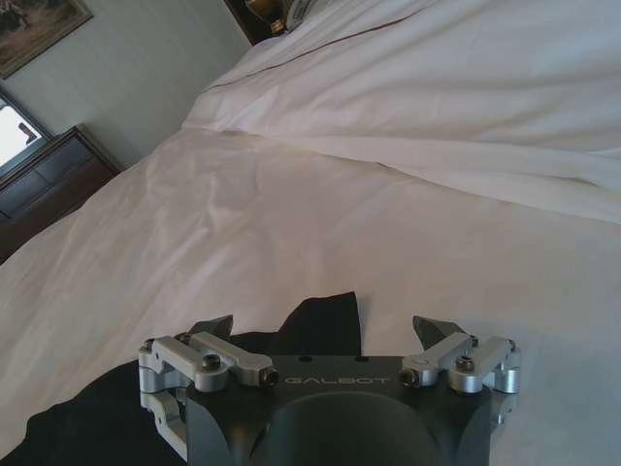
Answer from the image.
[request] The point at <410, 262> vs the point at <292, 261>: is the first one farther from the camera? (Y/N)
[reply] N
[request] Which object, the point at <454, 64> or the point at <49, 83>, has more distance to the camera?
[reply] The point at <49, 83>
[request] dist the point at <49, 83> to the point at <292, 261>? Measure in millimetres. Roughly is fine.
[reply] 3344 millimetres
[request] What's the range from the camera to the point at <236, 225>? Measure in millimetres. Roughly is fine.
[reply] 464 millimetres
[request] the point at <196, 26> further than 7000 millimetres from cam
(Y/N)
[reply] N
